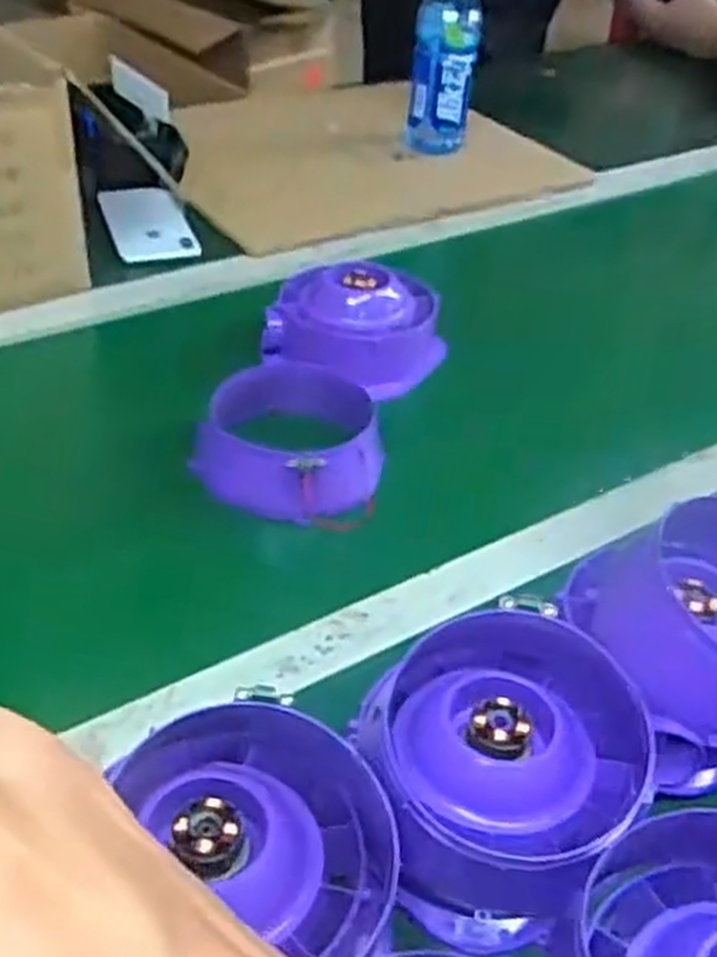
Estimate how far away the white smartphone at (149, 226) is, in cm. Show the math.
Edges: (97, 194), (200, 257)
True size parallel to the image plane ≈ 11.7 cm
Size in the image = √((200 − 97)² + (257 − 194)²) = 121 px
Focal length ≈ 950 px
Depth = focal length × true size / size in the image = 950 × 11.7 / 121 = 91.9 cm
